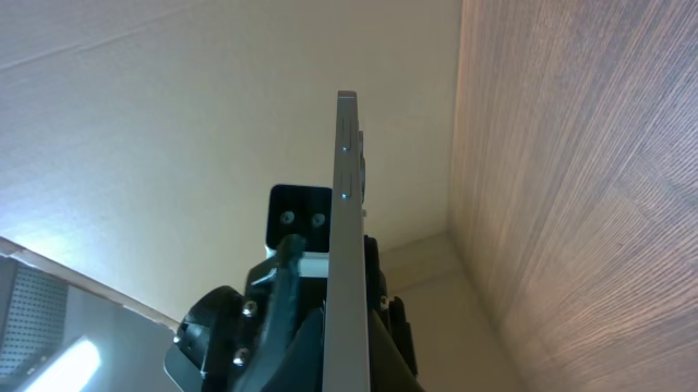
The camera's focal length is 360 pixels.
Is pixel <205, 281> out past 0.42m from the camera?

yes

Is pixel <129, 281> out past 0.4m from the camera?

yes

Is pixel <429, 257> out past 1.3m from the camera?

no

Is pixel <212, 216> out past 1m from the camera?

no

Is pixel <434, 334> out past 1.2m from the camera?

no

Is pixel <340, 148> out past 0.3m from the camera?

no

